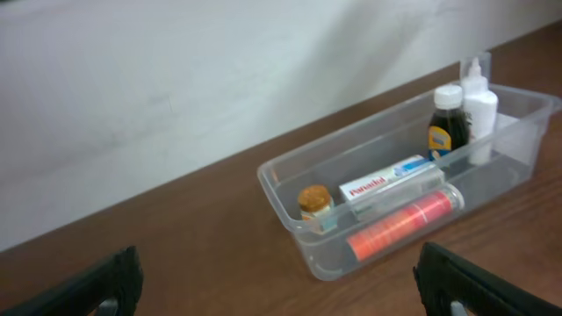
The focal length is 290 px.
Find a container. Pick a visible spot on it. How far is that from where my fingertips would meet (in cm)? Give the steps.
Where the fingertips would meet: pixel (277, 260), depth: about 9.5 cm
Container: pixel (385, 139), depth: about 39.6 cm
Forward = object depth - fingertip depth = 39.6 - 9.5 = 30.1 cm
Right of the fingertips: about 14.6 cm
Down from the fingertips: about -6.2 cm
Straight-line distance = sqrt(forward^2 + right^2 + down^2) = sqrt(30.1^2 + 14.6^2 + (-6.2)^2) = 34.0 cm
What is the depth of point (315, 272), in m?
0.303
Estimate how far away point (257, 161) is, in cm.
58.7
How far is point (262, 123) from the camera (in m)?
0.635
